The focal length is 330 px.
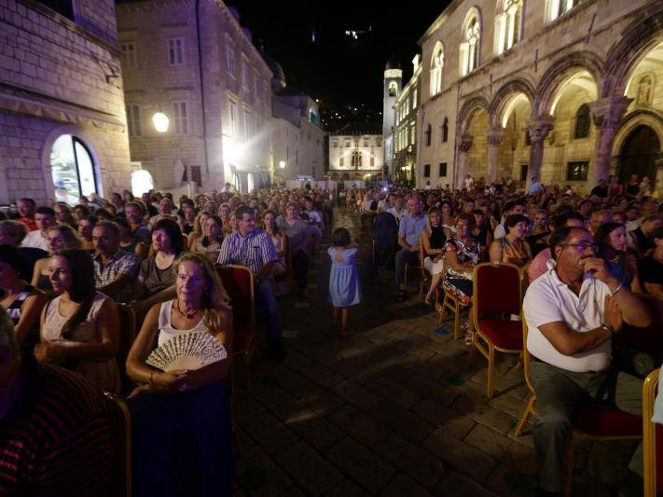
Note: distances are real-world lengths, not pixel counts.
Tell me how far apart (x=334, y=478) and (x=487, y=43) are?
63.2 feet

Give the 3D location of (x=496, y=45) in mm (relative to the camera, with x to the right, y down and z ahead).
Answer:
(7818, -9608, 15144)

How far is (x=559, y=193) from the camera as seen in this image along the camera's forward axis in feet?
33.4

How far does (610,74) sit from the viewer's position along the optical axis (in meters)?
9.16

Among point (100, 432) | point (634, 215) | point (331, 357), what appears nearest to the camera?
point (100, 432)

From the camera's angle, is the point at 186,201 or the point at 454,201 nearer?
the point at 186,201

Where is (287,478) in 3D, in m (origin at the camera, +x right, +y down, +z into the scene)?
(-0.30, 1.62, 2.31)

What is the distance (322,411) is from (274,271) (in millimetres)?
2179

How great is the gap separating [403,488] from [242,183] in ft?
74.8

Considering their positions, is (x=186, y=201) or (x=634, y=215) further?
(x=186, y=201)

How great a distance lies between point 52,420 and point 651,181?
17.4m

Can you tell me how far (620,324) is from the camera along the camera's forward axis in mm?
2221

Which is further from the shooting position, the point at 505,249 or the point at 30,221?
the point at 30,221

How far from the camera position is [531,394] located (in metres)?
2.70

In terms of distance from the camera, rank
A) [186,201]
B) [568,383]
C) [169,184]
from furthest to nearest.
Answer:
[169,184], [186,201], [568,383]

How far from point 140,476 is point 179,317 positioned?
41.3 inches

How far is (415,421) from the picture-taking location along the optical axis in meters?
2.78

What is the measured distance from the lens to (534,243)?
4.41m

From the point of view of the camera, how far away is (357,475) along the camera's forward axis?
230cm

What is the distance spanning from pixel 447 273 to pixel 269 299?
2435 mm

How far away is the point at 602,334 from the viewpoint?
2.14 meters

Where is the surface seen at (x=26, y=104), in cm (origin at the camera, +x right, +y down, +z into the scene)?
(-791, -373, 878)

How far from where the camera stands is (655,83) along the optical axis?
1178cm
